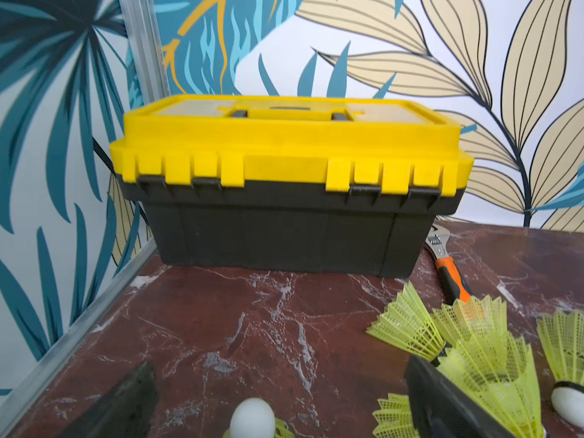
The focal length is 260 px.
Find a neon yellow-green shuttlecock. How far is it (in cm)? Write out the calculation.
Position in the image: (404, 326)
Edge pixels: (386, 306), (440, 352)
Size in pixels = √((440 − 386)² + (352 − 306)²) = 71 px
Actual size ≈ 6.2 cm
Depth = focal length × actual size ÷ size in pixels = 260 × 6.2 ÷ 71 = 22.7 cm
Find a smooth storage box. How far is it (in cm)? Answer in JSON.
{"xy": [267, 182], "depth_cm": 25.2}
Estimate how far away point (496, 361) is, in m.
0.209
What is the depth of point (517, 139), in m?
0.405
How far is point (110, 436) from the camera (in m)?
0.070
